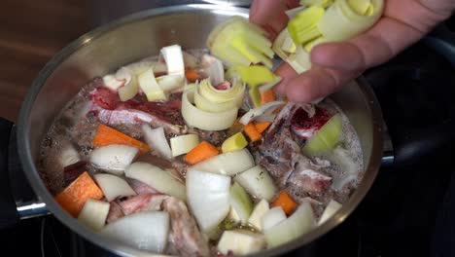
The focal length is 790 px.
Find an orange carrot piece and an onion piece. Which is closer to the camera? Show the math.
Orange carrot piece: pixel (117, 138), depth ≈ 55.8 cm
Onion piece: pixel (141, 231), depth ≈ 48.9 cm
Comparison: 48.9 < 55.8
Answer: onion piece
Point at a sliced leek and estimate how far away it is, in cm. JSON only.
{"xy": [240, 43], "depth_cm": 54.3}
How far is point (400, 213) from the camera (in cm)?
67.4
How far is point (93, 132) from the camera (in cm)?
57.0
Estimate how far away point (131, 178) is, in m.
0.533
